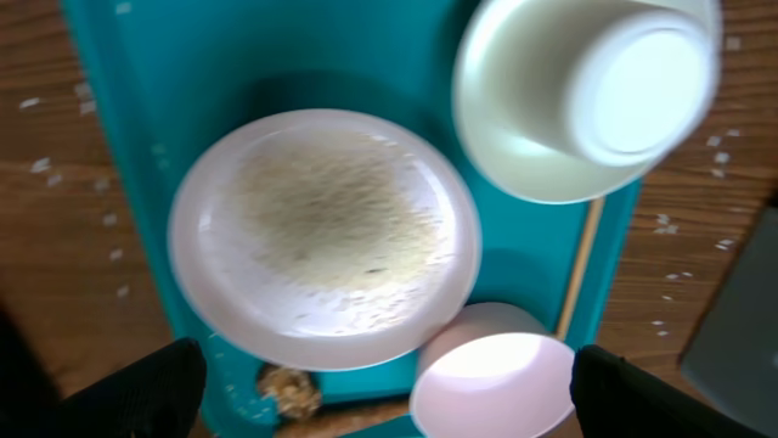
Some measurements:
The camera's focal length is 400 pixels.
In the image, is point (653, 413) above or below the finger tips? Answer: Below.
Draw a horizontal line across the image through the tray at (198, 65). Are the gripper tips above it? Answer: No.
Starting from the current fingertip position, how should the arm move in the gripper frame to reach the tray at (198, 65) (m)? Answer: Left: 0.101 m, up: 0.054 m, forward: 0.152 m.
